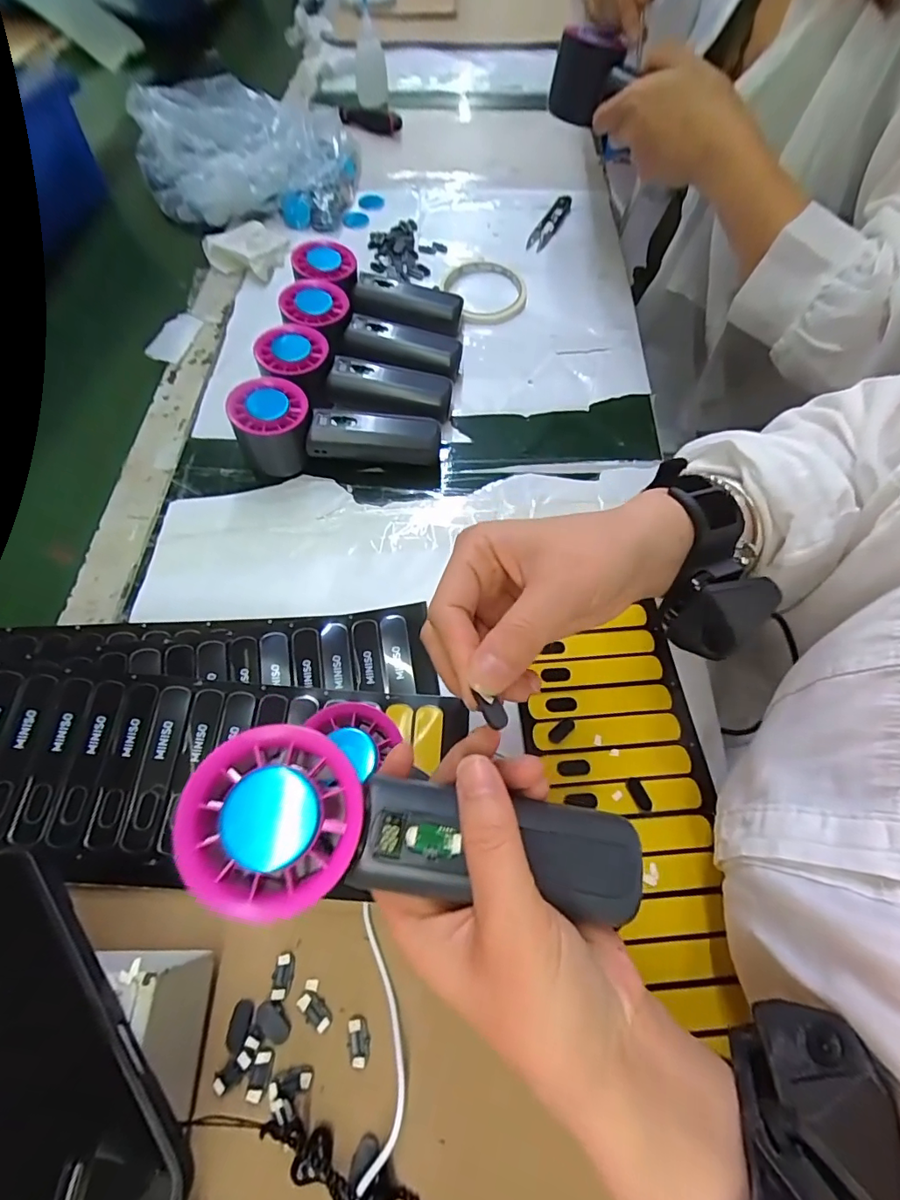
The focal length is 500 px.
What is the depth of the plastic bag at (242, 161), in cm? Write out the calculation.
Opposite edges: (137, 151), (358, 151)
Real size ≈ 24.7 cm
Size in the image = 358 − 137 = 221 px
Distance from the camera = focal length × real size ÷ size in the image = 500 × 24.7 ÷ 221 = 55.9 cm
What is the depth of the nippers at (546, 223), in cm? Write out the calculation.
Opposite edges: (570, 195), (528, 249)
Real size ≈ 7.8 cm
Size in the image = √((570 − 528)² + (249 − 195)²) = 68 px
Distance from the camera = focal length × real size ÷ size in the image = 500 × 7.8 ÷ 68 = 57.4 cm
